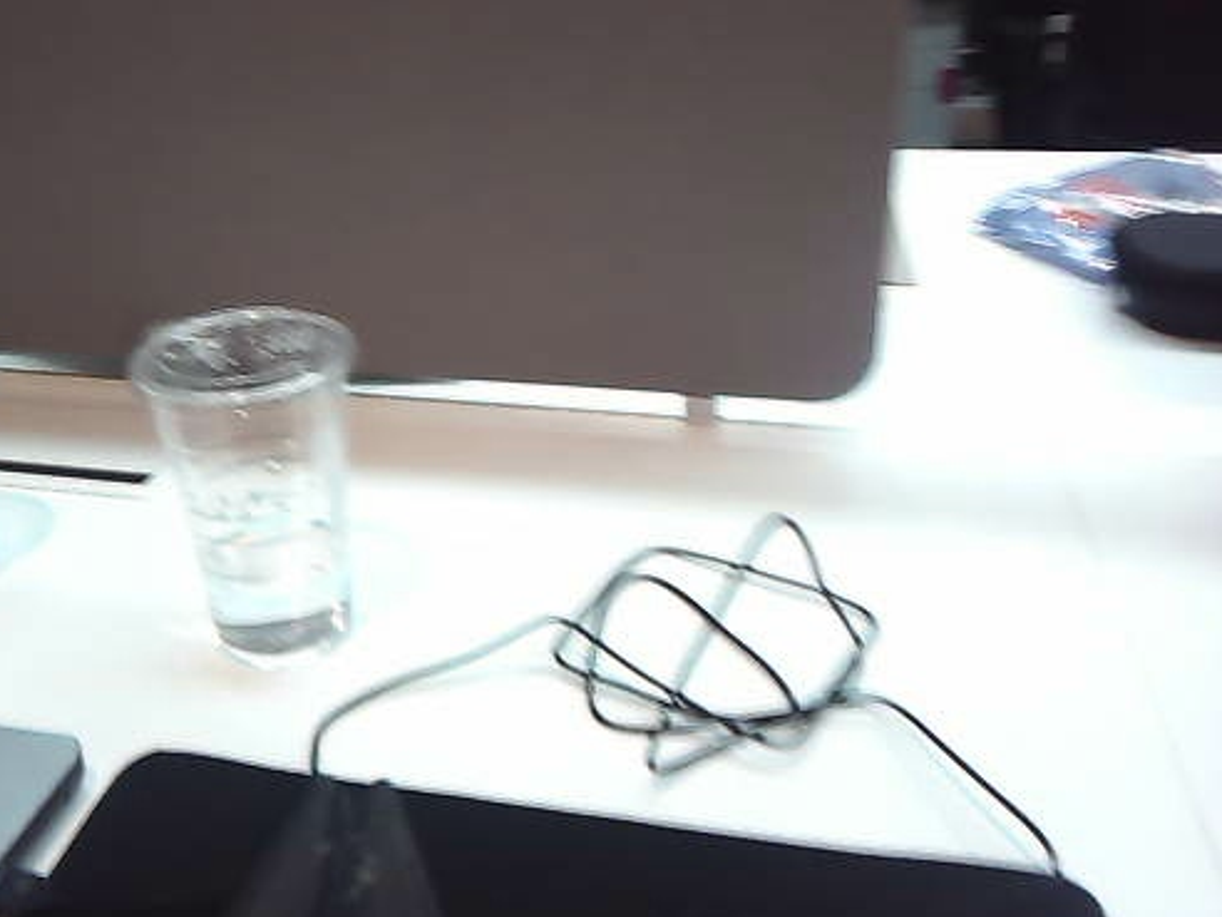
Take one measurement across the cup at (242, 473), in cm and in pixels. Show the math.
Physical size ≈ 16.0 cm
Edge pixels: (242, 309), (242, 657)
Apparent size = 657 − 309 = 348 px
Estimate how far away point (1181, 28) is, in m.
2.515
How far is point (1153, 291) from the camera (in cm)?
80.1
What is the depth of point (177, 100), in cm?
71.4
